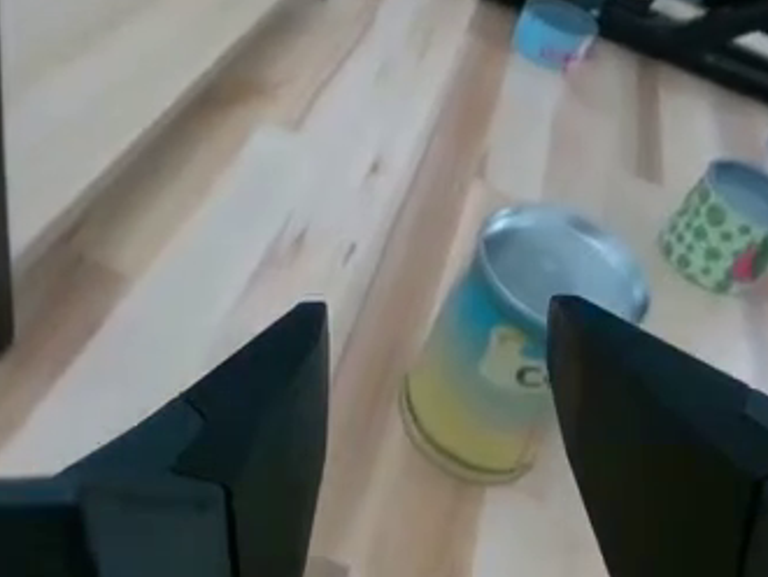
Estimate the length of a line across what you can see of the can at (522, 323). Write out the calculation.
Physical size: about 11.8 cm
Edges: (423, 453), (597, 226)
Size in pixels = sqrt((597 - 423)^2 + (453 - 226)^2) = 286 px
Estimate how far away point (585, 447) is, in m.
0.09
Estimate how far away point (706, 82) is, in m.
0.70
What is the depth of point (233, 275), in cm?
36.4
